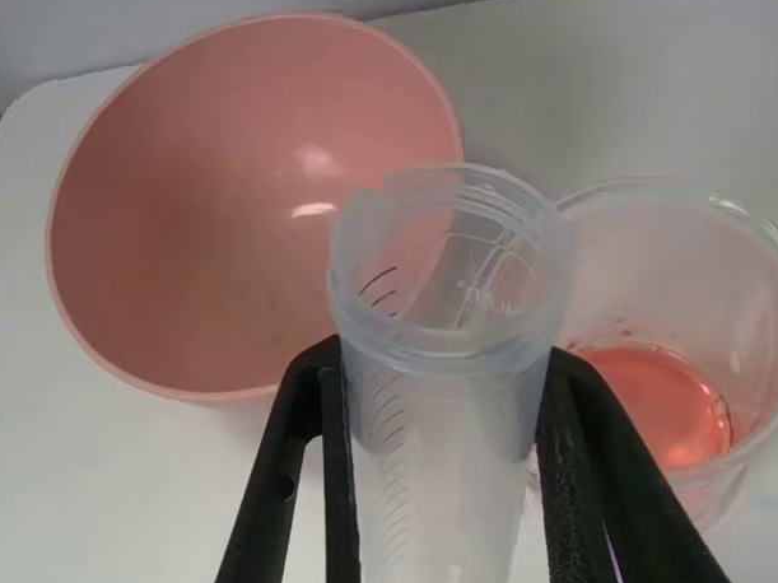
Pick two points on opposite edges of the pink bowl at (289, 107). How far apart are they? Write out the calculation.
Physical size: about 14.7 cm
Edge pixels: (105, 367), (362, 24)
Size in the image = sqrt((362 - 105)^2 + (367 - 24)^2) = 429 px
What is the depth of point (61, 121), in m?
0.41
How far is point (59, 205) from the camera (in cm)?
29.4
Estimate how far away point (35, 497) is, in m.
0.35
